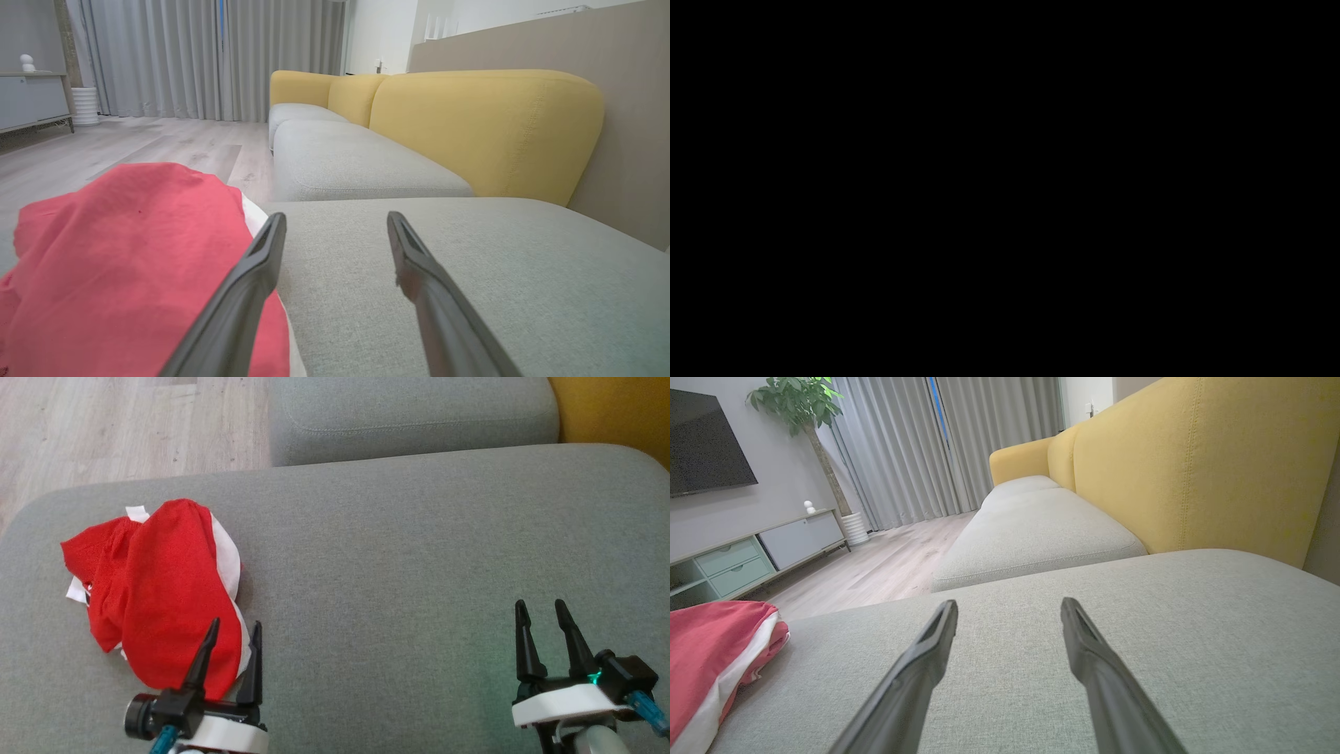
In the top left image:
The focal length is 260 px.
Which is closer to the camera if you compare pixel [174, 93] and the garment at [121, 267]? garment at [121, 267]
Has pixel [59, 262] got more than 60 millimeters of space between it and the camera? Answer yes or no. yes
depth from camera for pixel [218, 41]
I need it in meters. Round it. 2.97
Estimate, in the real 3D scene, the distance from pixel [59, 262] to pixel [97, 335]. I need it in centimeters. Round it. 4
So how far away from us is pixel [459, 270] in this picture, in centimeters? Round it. 29
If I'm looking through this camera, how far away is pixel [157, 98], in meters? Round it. 3.02
